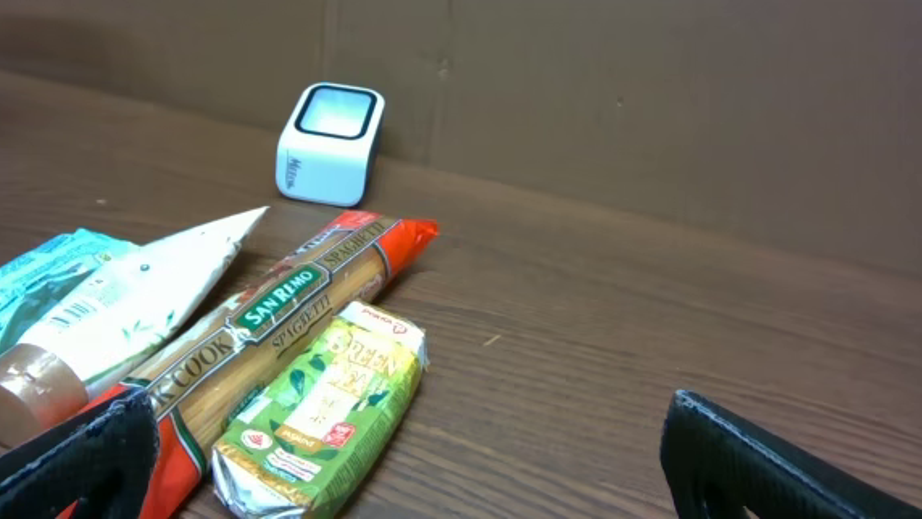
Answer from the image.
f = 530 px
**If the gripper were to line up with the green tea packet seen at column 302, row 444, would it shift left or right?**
left

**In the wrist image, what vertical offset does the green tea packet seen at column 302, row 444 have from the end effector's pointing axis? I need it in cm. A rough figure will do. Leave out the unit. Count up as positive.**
-13

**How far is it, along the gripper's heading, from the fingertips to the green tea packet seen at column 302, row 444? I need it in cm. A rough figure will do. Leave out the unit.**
11

